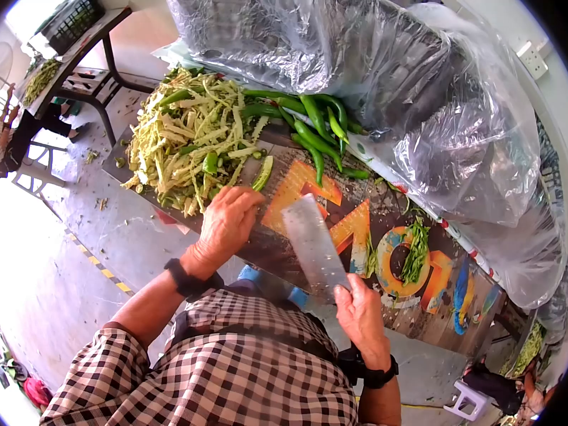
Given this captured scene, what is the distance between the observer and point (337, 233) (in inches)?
15.19

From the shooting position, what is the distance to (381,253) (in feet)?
1.272

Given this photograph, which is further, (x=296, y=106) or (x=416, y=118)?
(x=296, y=106)

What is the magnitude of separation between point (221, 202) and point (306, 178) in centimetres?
16.9

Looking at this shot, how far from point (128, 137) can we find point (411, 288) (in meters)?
0.692

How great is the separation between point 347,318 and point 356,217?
0.191 meters

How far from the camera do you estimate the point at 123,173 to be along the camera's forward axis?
0.365 m

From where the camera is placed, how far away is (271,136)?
0.403 meters

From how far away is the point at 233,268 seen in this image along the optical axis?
1.121 meters

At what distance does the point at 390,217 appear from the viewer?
1.314ft

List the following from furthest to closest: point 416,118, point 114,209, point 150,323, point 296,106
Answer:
point 114,209 > point 296,106 > point 416,118 > point 150,323

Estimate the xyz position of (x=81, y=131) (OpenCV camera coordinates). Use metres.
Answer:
(-1.613, -0.691, 1.091)

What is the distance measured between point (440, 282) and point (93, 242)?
169.4 cm

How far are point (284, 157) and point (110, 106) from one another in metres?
1.749

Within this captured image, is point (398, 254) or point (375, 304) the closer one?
point (375, 304)

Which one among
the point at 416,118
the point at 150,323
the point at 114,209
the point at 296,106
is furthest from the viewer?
the point at 114,209

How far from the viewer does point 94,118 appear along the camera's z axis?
1.137m

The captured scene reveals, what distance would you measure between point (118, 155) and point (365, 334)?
571 millimetres

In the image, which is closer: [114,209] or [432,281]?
[432,281]

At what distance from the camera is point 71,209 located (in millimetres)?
1014

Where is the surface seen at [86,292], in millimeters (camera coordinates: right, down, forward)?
(-1313, 524, 932)

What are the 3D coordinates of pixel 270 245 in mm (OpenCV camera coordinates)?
(-23, 55, 372)

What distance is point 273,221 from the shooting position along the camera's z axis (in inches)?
14.84
